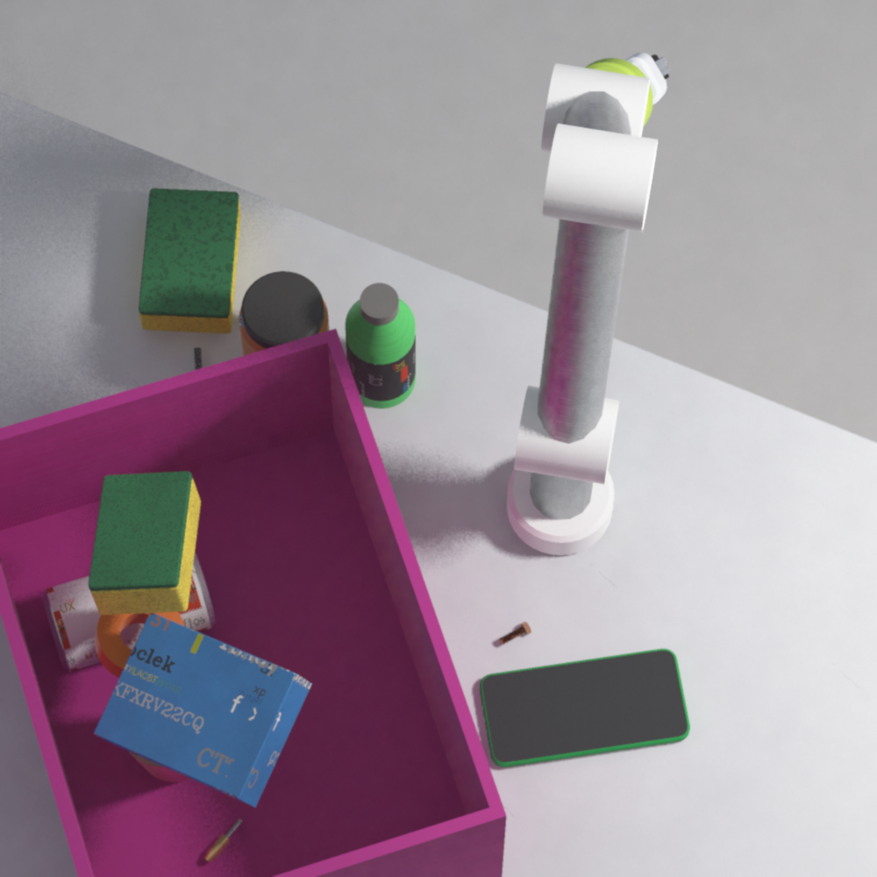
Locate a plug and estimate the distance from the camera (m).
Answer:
(221, 843), 2.459 m

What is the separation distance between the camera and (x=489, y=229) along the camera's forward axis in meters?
3.466

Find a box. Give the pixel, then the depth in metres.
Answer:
(203, 709), 2.356 metres

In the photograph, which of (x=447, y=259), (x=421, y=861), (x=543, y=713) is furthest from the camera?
(x=447, y=259)

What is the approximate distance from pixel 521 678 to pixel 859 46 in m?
1.270

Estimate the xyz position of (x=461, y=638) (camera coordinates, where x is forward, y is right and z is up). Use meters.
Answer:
(2.535, 0.018, -0.155)

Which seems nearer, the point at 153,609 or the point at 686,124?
the point at 153,609

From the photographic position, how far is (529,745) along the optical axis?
249.3cm

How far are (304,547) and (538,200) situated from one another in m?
1.002

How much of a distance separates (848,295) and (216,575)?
1103 millimetres

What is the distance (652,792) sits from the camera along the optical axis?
8.159 feet

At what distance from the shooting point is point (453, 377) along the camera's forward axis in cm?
262.2

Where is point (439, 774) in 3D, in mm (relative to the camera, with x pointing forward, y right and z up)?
(2489, 1, -257)

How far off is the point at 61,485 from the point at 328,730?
0.281 meters

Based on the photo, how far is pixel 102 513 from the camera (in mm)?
2407

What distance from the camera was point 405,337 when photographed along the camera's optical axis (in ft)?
8.262

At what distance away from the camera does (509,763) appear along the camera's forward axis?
8.161 feet

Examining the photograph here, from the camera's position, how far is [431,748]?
8.192 feet

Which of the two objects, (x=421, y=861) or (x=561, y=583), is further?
(x=561, y=583)
